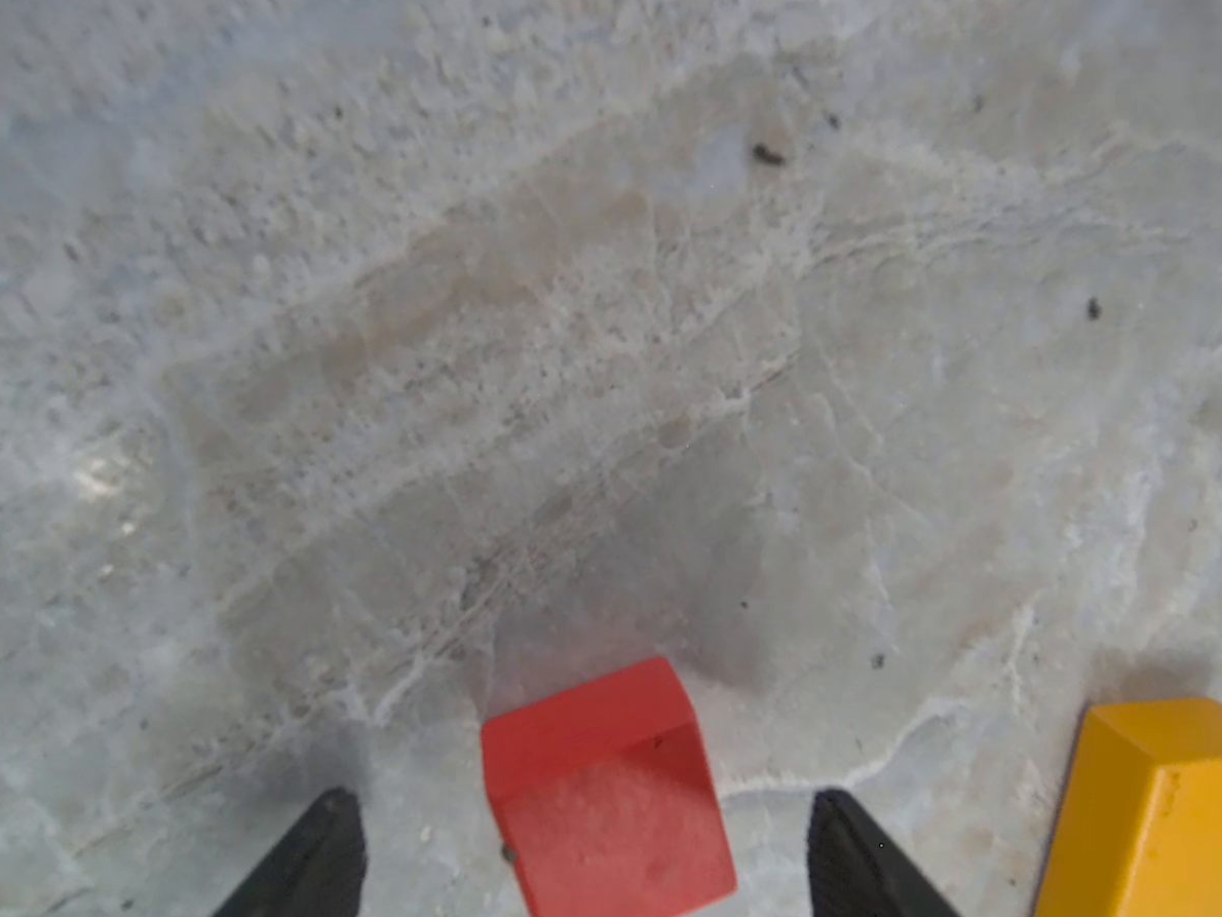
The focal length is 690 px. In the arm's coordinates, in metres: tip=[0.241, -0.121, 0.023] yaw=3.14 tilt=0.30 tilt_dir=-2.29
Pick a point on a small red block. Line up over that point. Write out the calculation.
Small red block: pixel (609, 854)
Going straight down, the gripper lands at: (590, 815)
Gap right in the picture ≈ 0.003 m
Gap up in the picture ≈ -0.004 m
Picture right, in the arm's axes = (cos(yaw), sin(yaw)) = (cos(3.14), sin(3.14)) = (-1.000, 0.002)
Picture up, in the arm's axes = (-sin(yaw), cos(yaw)) = (-0.002, -1.000)
Move = gap right × picture right + gap up × picture up = 0.003 × (-1.000, 0.002) + (-0.004) × (-0.002, -1.000) = (-0.003, 0.004) m
Goal = tip + move = (0.241, -0.121) + (-0.003, 0.004) = (0.238, -0.117) m
Distance to move = √((-0.003)² + 0.004²) = 0.005 m
Lined up before the move (within 0.02 m)? 0.005 < 0.02, so yes
